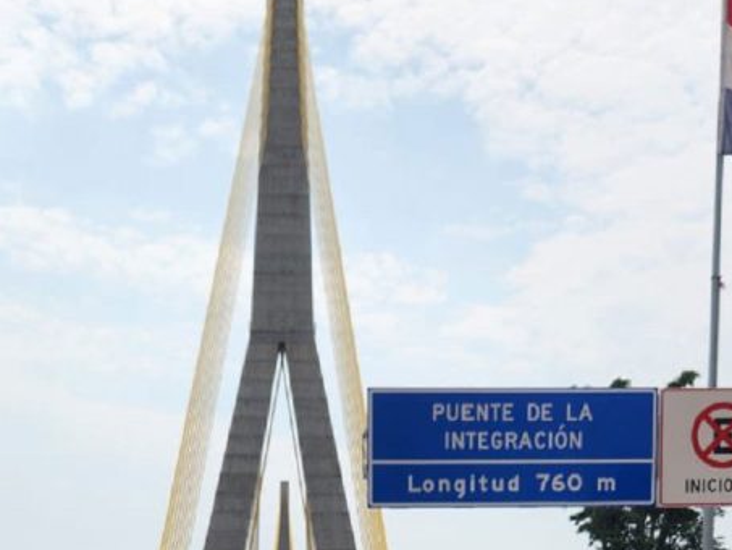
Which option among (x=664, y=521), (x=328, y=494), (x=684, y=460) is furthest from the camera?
(x=664, y=521)

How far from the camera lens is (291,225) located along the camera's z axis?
48.3 metres

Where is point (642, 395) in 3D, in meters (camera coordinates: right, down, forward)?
(3.26, 1.42, 21.99)

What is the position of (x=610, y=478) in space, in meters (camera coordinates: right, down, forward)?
(2.89, 2.40, 22.05)

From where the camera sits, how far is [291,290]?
48.6 meters

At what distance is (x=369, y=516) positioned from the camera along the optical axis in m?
48.7

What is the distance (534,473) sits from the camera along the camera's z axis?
2188 cm

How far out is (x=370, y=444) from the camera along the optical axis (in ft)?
73.0

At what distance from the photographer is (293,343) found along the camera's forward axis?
48.5 metres

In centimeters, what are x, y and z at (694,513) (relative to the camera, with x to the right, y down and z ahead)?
(1194, 868, 6779)

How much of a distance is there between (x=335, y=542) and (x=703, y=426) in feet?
93.1

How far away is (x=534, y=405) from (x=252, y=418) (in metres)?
26.9

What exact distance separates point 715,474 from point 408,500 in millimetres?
3704

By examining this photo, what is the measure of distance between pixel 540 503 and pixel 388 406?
6.99 feet

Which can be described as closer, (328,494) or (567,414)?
(567,414)

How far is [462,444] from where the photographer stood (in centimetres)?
2197

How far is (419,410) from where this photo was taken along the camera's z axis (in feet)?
72.5

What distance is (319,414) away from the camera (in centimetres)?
4866

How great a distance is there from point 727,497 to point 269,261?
28.8 metres

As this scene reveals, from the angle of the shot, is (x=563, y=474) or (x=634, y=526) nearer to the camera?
(x=563, y=474)

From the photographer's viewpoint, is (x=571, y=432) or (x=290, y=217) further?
(x=290, y=217)

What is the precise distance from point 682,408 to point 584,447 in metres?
1.53

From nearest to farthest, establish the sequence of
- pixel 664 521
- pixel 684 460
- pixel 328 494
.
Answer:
pixel 684 460 < pixel 328 494 < pixel 664 521
